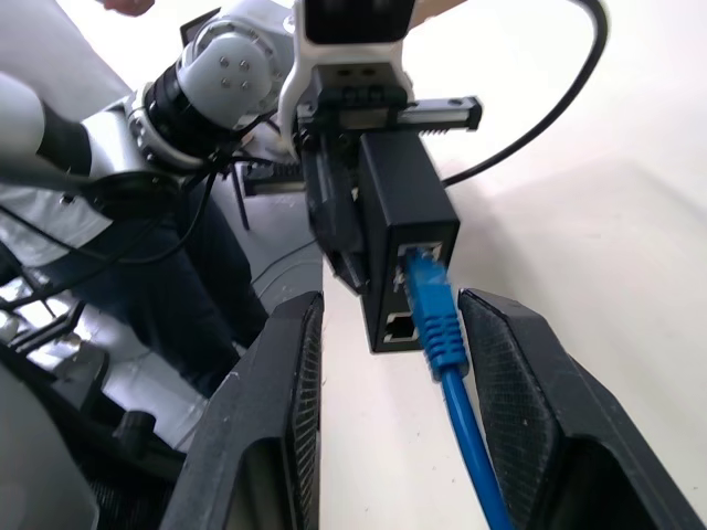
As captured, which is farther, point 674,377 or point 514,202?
point 514,202

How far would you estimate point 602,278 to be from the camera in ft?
0.719

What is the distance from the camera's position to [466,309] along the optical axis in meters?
0.103

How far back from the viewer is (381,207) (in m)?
0.117

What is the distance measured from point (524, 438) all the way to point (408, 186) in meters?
0.075

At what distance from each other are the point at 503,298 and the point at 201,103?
217 millimetres

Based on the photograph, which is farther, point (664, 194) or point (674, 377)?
point (664, 194)

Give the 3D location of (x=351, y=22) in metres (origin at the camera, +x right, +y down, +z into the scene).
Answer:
(0.001, -0.085, 0.151)

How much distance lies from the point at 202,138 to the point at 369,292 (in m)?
0.187

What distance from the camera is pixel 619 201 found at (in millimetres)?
248

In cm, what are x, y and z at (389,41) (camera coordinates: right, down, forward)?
(1.5, -8.3, 16.0)

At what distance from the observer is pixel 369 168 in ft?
0.422

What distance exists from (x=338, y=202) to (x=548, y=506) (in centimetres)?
10.2

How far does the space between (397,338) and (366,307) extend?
0.045 feet

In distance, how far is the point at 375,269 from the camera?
0.129m

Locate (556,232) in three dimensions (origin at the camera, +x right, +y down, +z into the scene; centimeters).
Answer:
(12.0, -1.9, 25.1)

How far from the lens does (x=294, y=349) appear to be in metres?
0.071

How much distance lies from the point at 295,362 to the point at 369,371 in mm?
180

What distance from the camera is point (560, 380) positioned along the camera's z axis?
63mm

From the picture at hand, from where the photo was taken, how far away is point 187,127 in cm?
26.2

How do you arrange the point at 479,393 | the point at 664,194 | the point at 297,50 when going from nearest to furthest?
1. the point at 479,393
2. the point at 297,50
3. the point at 664,194

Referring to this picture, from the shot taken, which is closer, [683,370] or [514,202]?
[683,370]

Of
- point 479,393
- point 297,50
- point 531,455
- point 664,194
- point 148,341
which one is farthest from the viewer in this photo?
point 148,341
